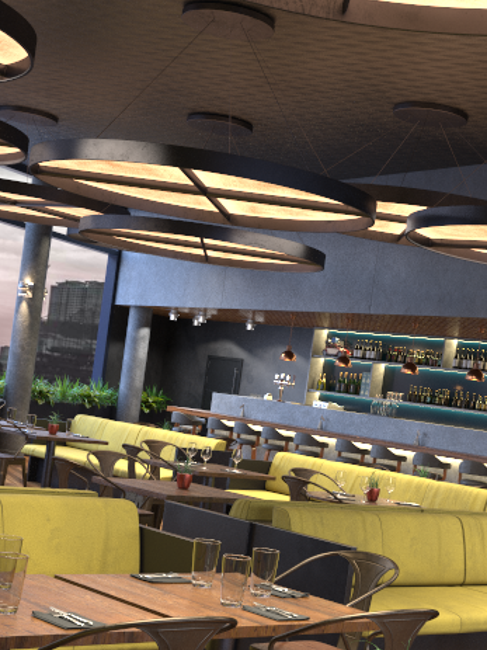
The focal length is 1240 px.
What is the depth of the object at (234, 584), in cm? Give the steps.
Edge pixels: (237, 554), (233, 607)
True size ~ 18.8 cm
Size in pixels = sqrt((237 - 233)**2 + (607 - 554)**2) = 53 px
Distance = focal length * true size / size in pixels = 1240 * 18.8 / 53 = 439.8 cm
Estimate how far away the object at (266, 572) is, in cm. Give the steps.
Edge pixels: (266, 547), (262, 597)
True size ~ 19.2 cm
Size in pixels = sqrt((266 - 262)**2 + (597 - 547)**2) = 50 px
Distance = focal length * true size / size in pixels = 1240 * 19.2 / 50 = 476.2 cm
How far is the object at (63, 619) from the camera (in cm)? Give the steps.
Edge pixels: (35, 610), (103, 627)
True size ~ 21.5 cm
Size in pixels = sqrt((103 - 35)**2 + (627 - 610)**2) = 70 px
Distance = focal length * true size / size in pixels = 1240 * 21.5 / 70 = 380.9 cm
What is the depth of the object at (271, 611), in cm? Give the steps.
Edge pixels: (242, 607), (308, 619)
True size ~ 24.0 cm
Size in pixels = sqrt((308 - 242)**2 + (619 - 607)**2) = 67 px
Distance = focal length * true size / size in pixels = 1240 * 24.0 / 67 = 444.2 cm
